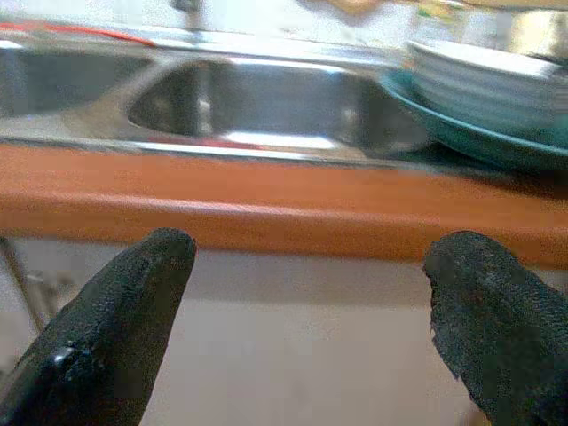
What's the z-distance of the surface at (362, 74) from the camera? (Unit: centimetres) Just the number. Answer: 61.7
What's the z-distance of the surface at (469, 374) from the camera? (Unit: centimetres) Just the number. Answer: 7.9
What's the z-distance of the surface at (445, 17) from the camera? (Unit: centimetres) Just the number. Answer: 55.7
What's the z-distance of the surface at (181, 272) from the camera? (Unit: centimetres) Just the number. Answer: 9.1
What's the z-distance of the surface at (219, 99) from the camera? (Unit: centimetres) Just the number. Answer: 63.4
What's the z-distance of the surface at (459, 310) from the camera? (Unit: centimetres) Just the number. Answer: 8.3
